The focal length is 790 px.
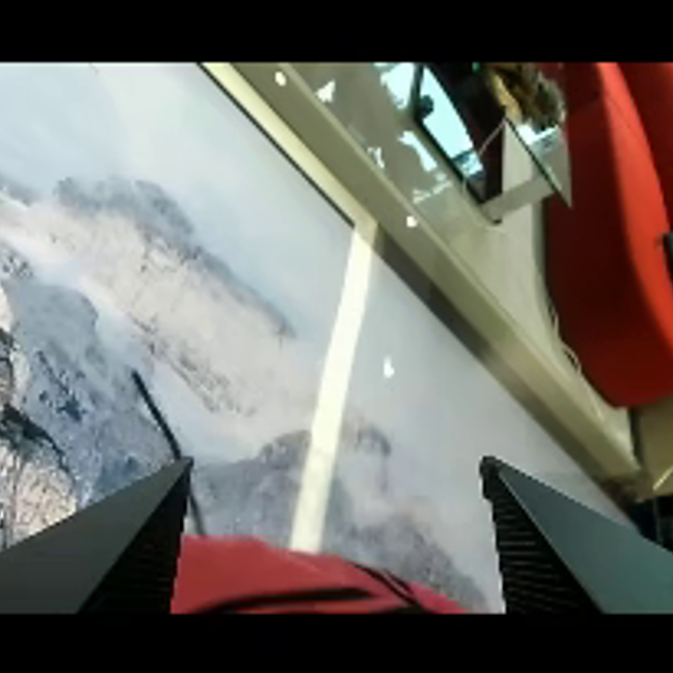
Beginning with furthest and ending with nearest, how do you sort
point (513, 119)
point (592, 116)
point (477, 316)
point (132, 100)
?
point (592, 116) > point (513, 119) > point (477, 316) > point (132, 100)

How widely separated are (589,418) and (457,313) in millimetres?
325

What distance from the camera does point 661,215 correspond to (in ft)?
12.22

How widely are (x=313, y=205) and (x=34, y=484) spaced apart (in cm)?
43.7

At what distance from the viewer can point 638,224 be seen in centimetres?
329.3

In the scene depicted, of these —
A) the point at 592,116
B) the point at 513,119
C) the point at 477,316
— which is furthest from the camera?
the point at 592,116

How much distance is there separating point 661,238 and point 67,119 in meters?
3.38

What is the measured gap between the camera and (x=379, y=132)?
8.329 ft

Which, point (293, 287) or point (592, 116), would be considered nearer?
point (293, 287)

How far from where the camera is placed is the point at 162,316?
1.891 ft

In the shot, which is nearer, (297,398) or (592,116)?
(297,398)

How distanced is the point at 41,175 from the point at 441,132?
257.1 cm

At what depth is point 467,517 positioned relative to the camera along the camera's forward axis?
825 millimetres

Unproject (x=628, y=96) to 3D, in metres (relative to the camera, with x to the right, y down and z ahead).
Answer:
(1.520, -1.249, 4.162)

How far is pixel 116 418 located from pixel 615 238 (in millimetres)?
2968

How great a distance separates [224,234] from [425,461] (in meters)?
0.31

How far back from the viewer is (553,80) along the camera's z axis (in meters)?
3.25

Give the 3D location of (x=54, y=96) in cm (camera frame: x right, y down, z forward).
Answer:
(-20.4, -17.3, 56.7)

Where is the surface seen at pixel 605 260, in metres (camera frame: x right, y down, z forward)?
(1.057, -0.297, 3.127)

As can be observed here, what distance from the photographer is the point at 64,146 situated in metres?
0.56

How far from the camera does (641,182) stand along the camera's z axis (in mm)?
3656

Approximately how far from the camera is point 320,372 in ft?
2.32

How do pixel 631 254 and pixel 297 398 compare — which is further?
pixel 631 254
